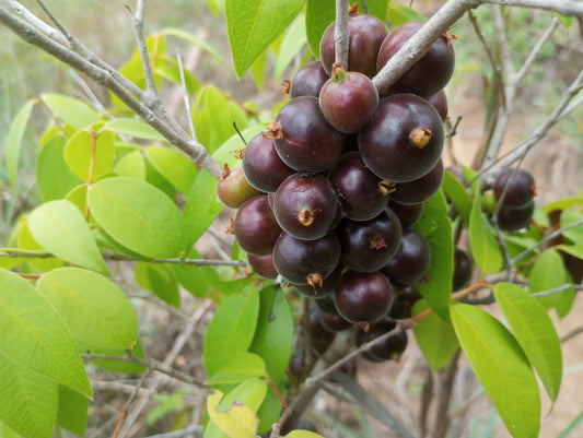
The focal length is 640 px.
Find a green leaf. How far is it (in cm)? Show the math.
Position in the image: (439, 255)
Endpoints: (435, 193), (444, 320)
Size in pixels = sqrt((444 - 435)**2 + (320 - 193)**2) = 127 px
Real size ~ 3.8 cm
Distance from the camera = focal length * real size / size in pixels = 640 * 3.8 / 127 = 19.1 cm
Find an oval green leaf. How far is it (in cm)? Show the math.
Position in the image: (533, 333)
Endpoints: (506, 283), (558, 394)
Size in pixels = sqrt((558 - 506)**2 + (394 - 283)**2) = 123 px
Real size ~ 3.6 cm
Distance from the camera = focal length * real size / size in pixels = 640 * 3.6 / 123 = 18.7 cm
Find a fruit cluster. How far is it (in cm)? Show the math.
Position in the image: (347, 179)
Endpoints: (327, 343), (380, 22)
Size in pixels = sqrt((380 - 327)**2 + (343 - 22)**2) = 325 px
Real size ~ 8.1 cm
Distance from the camera = focal length * real size / size in pixels = 640 * 8.1 / 325 = 16.0 cm
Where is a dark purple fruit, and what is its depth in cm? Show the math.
Position in the image: (403, 139)
Endpoints: (381, 177), (424, 99)
Size in pixels = sqrt((424 - 381)**2 + (177 - 99)**2) = 89 px
Real size ~ 2.0 cm
Distance from the camera = focal length * real size / size in pixels = 640 * 2.0 / 89 = 14.4 cm
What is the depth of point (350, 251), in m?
0.172
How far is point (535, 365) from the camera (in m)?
0.179
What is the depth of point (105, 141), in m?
0.206
